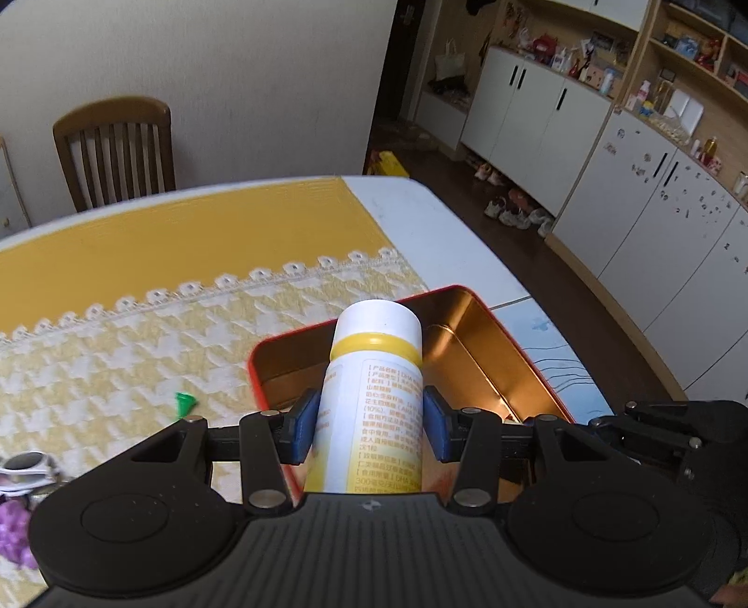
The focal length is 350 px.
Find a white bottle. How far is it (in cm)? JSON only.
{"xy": [367, 433], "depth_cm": 11.4}
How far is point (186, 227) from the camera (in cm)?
36.0
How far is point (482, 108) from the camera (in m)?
2.039
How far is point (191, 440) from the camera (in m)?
0.082
